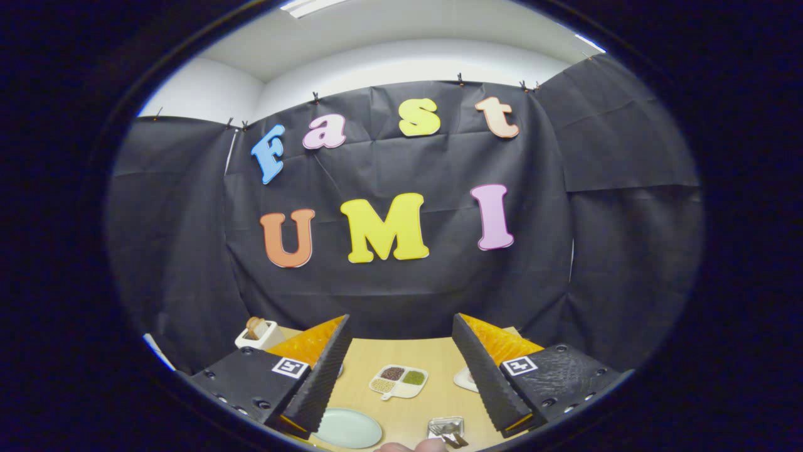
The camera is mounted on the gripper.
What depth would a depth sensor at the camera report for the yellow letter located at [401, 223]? about 81.2 centimetres
